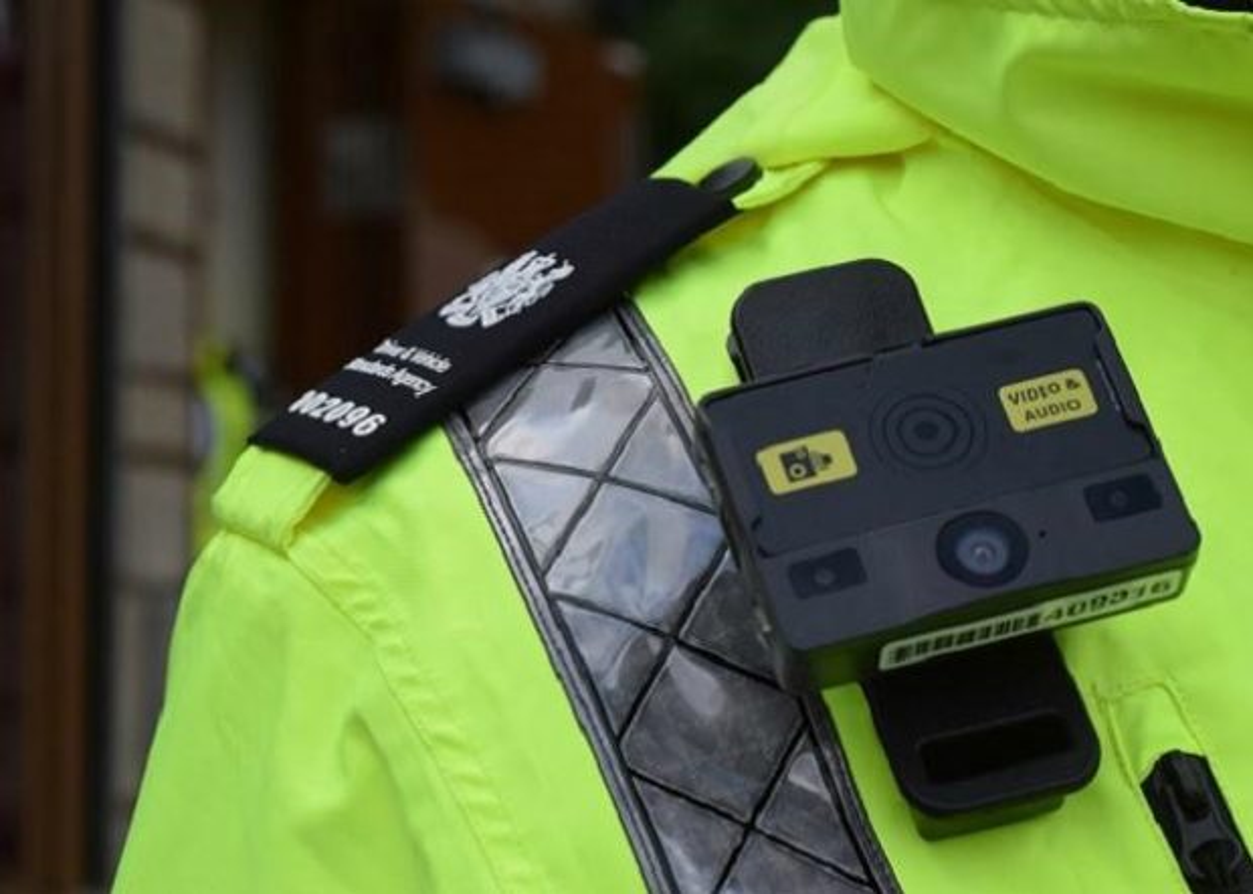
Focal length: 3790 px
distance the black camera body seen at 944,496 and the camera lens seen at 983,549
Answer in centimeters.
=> 1.5 centimeters.
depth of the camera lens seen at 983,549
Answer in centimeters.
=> 76.3 centimeters.
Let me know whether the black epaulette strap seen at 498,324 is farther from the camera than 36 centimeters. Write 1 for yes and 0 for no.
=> 1
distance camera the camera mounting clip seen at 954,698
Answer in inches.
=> 30.7 inches.
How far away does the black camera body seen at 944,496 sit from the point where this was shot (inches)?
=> 30.4 inches.
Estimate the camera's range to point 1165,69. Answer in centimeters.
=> 81.8 centimeters.
